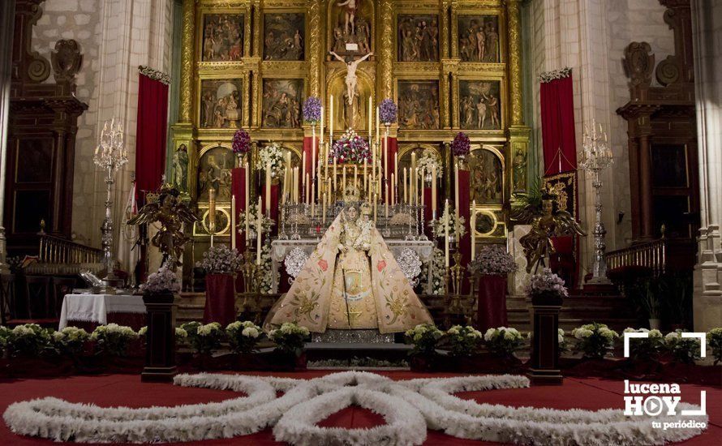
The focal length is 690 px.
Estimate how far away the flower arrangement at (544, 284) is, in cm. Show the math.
Edge pixels: (525, 288), (567, 288)
Actual size ≈ 31.9 cm
Size in the image = 567 - 525 = 42 px
Depth = focal length * actual size / size in the image = 690 * 31.9 / 42 = 524.1 cm
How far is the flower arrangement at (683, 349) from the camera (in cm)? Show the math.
Edge pixels: (665, 347), (702, 347)
Actual size ≈ 31.5 cm
Size in the image = 702 - 665 = 37 px
Depth = focal length * actual size / size in the image = 690 * 31.5 / 37 = 587.4 cm
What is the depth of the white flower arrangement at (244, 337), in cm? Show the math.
Edge pixels: (225, 335), (263, 335)
Actual size ≈ 33.9 cm
Size in the image = 263 - 225 = 38 px
Depth = focal length * actual size / size in the image = 690 * 33.9 / 38 = 615.6 cm
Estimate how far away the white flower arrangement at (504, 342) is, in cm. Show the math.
Edge pixels: (483, 338), (526, 338)
Actual size ≈ 37.9 cm
Size in the image = 526 - 483 = 43 px
Depth = focal length * actual size / size in the image = 690 * 37.9 / 43 = 608.2 cm
